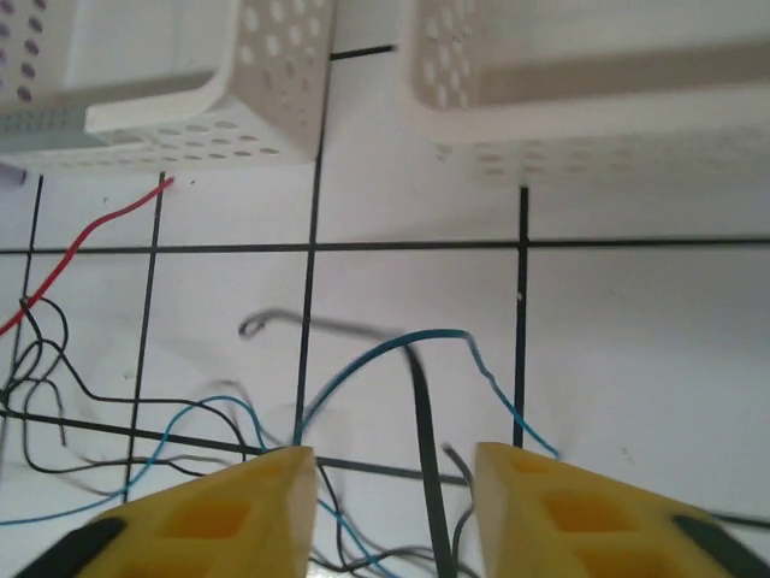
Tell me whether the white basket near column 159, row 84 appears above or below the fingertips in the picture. Above
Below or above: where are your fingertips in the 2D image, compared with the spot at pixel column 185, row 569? Above
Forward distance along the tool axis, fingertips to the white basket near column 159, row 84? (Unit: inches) 9.2 inches
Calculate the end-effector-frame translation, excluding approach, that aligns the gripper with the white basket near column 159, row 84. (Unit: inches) Left by 5.3 inches; up by 2.3 inches
